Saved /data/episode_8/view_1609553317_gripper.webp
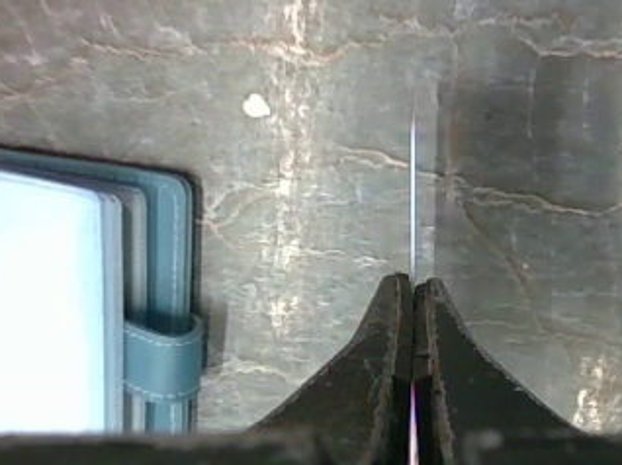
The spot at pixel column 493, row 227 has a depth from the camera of 19.6 cm.
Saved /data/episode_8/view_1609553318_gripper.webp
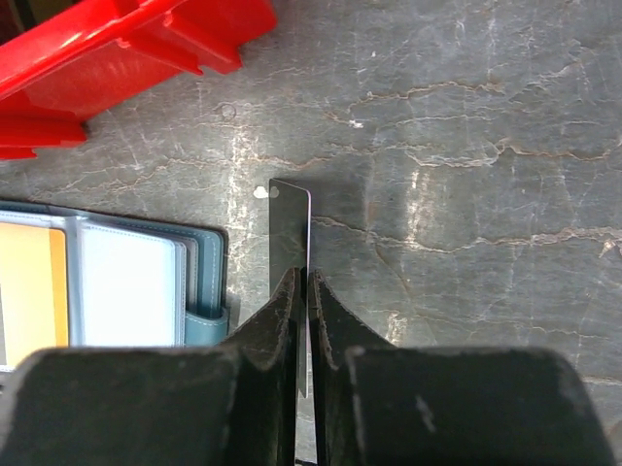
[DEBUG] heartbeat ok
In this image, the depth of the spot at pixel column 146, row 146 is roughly 19.0 cm.
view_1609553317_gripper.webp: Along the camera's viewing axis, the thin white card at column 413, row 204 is 20.2 cm out.
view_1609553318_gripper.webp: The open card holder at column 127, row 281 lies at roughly 19.1 cm from the camera.
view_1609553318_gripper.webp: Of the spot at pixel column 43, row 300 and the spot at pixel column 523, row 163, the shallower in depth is the spot at pixel column 523, row 163.
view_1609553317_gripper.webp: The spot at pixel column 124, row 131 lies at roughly 22.3 cm from the camera.
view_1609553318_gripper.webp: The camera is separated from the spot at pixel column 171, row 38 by 11.8 cm.
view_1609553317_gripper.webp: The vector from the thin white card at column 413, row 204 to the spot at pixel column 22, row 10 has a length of 12.1 cm.
